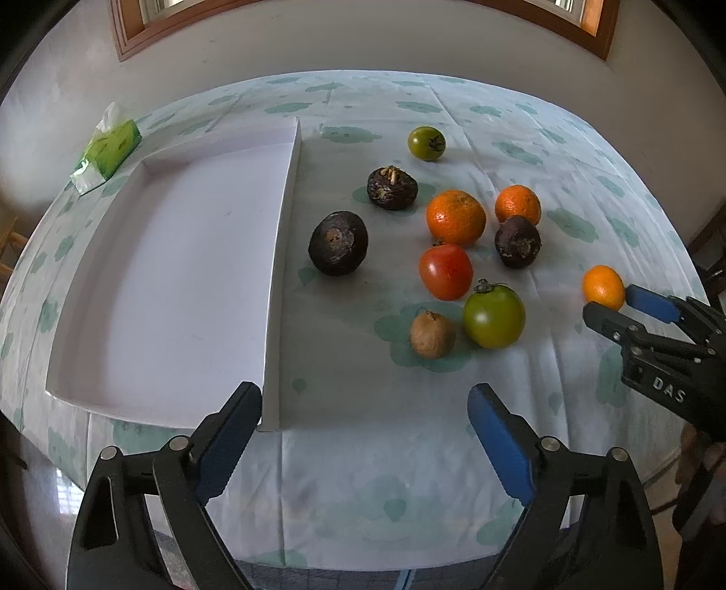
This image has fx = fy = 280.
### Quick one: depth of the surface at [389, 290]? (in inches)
6.8 inches, roughly.

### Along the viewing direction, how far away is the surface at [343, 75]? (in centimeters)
The surface at [343, 75] sits about 40.3 centimeters away.

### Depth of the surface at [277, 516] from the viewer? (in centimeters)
11.0 centimeters.

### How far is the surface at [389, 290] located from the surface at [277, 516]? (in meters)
Around 0.148 meters.

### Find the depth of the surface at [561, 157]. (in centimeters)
The camera is 28.3 centimeters from the surface at [561, 157].

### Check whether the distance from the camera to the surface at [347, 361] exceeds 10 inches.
No

